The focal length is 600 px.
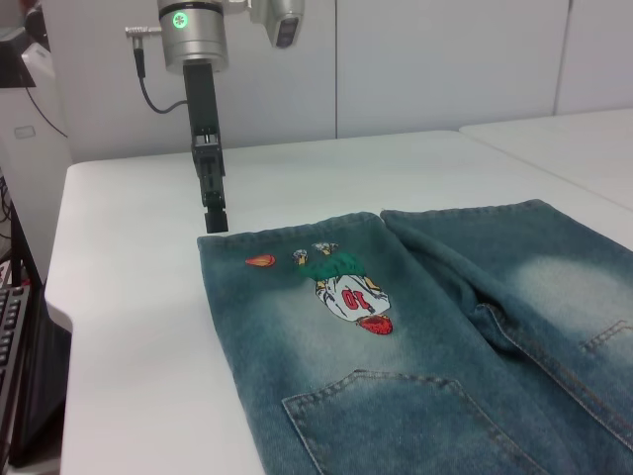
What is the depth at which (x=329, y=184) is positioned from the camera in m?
0.758

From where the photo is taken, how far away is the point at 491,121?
1.025 metres

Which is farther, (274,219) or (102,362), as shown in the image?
(274,219)

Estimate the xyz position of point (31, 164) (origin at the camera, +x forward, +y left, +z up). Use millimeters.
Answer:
(1451, 699, 178)

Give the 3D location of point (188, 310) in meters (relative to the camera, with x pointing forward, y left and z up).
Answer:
(0.486, 0.109, -0.058)

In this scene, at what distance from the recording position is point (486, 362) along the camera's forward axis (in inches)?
15.83

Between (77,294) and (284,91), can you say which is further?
(284,91)

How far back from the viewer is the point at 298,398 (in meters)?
0.374

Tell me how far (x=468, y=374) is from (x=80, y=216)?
47.7 cm

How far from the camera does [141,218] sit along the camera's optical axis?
26.37 inches

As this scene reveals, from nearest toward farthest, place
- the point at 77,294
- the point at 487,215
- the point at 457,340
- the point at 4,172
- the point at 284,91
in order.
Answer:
1. the point at 457,340
2. the point at 77,294
3. the point at 487,215
4. the point at 284,91
5. the point at 4,172

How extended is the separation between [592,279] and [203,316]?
33.0cm

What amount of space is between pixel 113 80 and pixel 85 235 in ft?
0.974

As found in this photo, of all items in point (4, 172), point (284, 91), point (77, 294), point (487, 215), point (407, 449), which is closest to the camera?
point (407, 449)

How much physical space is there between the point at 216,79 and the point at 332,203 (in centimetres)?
29.8

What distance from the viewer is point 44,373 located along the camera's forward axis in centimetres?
71.3

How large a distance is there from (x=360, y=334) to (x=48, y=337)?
1.687 ft

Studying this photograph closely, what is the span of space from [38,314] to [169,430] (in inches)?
22.93

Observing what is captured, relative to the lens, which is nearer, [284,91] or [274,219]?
[274,219]

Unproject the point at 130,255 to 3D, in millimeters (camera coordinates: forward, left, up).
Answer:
(582, 186, -16)

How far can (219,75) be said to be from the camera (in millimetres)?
861

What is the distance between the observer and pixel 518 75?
1001 mm

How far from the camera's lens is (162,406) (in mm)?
382
